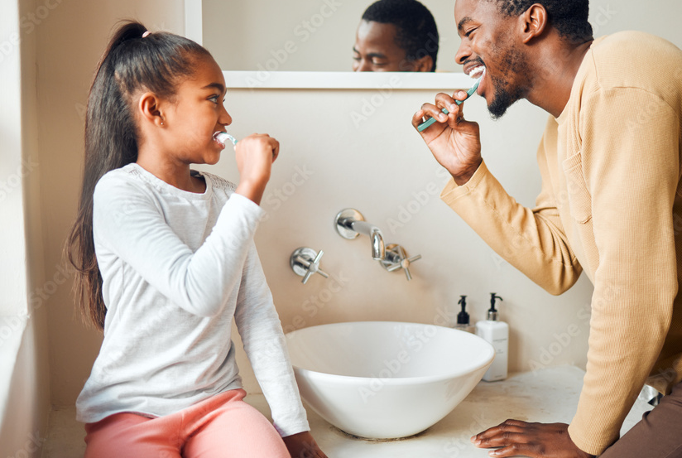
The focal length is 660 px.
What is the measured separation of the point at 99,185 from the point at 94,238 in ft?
0.30

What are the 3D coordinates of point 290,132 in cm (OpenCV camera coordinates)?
(-11, -22, 148)

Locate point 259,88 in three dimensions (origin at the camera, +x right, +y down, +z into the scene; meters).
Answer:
(-0.18, -0.31, 1.44)

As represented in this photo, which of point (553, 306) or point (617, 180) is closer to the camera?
point (617, 180)

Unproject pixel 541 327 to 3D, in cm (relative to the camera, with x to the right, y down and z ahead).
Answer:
(52, 25, 170)

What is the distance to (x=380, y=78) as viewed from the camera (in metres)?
1.51

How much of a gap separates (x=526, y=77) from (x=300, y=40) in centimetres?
51

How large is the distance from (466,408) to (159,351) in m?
0.71

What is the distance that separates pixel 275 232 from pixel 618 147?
0.77 m

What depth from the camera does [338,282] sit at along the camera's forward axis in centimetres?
156

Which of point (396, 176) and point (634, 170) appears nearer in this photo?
point (634, 170)

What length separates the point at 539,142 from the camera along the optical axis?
1648 millimetres

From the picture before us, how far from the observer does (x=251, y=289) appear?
1.23 metres

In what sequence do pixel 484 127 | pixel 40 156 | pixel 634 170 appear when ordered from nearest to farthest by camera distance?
pixel 634 170 < pixel 40 156 < pixel 484 127

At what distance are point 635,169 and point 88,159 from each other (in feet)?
3.00

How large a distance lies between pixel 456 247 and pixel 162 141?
81 cm

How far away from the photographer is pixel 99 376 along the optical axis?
1104mm

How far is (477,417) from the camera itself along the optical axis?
1.41m

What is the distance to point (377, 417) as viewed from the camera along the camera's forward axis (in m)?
1.19

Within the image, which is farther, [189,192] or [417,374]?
[417,374]

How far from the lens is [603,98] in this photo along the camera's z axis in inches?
40.8

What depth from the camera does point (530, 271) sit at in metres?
1.48

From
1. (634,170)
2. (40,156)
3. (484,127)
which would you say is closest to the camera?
(634,170)
